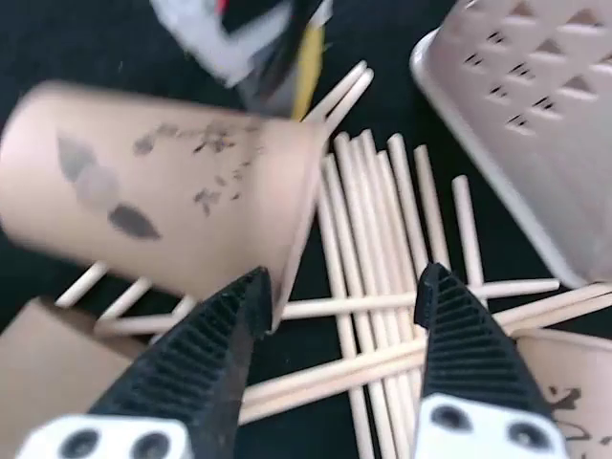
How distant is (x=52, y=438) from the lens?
73 mm

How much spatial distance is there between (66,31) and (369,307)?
0.592ft

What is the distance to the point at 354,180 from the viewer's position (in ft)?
0.639

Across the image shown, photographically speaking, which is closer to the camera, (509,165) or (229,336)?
(229,336)

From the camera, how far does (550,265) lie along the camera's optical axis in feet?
0.654

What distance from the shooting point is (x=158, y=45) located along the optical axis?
197 mm

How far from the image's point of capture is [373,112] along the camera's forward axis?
0.203 m

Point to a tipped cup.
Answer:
(154, 201)

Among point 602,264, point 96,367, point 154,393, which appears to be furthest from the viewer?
point 602,264

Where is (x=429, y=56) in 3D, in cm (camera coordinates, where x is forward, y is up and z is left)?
(20.1, 7.7, -6.0)

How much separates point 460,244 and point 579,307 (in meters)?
0.060

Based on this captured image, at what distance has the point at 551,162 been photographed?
6.83 inches

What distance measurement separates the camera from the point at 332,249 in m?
0.188

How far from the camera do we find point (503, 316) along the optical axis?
0.630ft

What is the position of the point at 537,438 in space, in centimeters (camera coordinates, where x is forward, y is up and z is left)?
(7.3, -3.6, -4.0)

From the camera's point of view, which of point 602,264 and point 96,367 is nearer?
point 96,367

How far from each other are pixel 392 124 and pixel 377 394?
0.119 metres

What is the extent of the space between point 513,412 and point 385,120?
150mm
